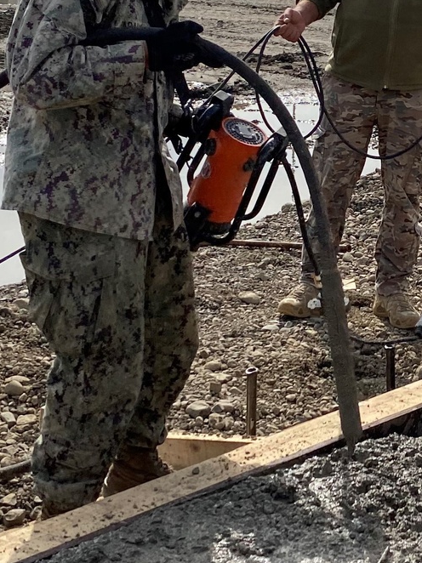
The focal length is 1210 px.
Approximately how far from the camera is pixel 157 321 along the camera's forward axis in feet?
10.8

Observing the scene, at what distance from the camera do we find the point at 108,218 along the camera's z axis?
293cm

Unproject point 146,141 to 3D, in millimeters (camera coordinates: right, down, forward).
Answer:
(-161, -351, 3015)

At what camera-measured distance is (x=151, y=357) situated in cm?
334

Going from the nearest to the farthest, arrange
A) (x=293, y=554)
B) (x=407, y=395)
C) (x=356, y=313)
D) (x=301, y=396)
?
(x=293, y=554) < (x=407, y=395) < (x=301, y=396) < (x=356, y=313)

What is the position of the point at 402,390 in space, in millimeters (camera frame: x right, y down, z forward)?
(576, 329, 3650)

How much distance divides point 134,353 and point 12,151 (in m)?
0.60

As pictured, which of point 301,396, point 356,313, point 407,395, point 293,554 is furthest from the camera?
point 356,313

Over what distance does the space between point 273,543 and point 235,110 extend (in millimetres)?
7076

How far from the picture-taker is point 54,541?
9.18 feet

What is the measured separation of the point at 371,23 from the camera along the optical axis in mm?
4799

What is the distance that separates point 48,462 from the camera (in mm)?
3145

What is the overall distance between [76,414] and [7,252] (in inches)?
127

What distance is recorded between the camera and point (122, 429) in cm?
316

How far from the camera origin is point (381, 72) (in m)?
4.86

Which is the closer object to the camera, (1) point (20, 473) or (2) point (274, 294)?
(1) point (20, 473)

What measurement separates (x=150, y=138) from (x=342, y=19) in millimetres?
2121

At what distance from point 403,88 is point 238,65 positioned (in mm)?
2003

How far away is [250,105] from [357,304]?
5.09 meters

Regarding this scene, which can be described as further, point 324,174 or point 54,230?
point 324,174

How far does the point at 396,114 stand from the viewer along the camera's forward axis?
193 inches

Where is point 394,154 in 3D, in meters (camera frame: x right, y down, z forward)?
(0.76, -0.53, 4.95)

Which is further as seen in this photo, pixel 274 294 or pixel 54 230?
pixel 274 294
